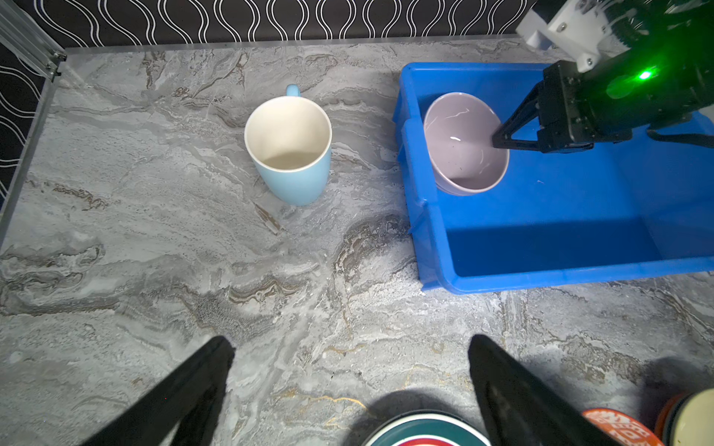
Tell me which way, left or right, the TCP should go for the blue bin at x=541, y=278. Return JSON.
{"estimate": "right"}
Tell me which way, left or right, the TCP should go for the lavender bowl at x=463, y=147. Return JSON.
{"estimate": "right"}
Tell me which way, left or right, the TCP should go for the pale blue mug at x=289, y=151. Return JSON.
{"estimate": "left"}
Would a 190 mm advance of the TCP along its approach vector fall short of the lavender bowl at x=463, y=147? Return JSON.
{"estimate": true}
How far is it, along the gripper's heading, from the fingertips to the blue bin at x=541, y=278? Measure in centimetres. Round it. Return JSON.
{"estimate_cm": 10}
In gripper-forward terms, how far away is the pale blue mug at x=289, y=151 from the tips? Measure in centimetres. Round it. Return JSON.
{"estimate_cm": 25}
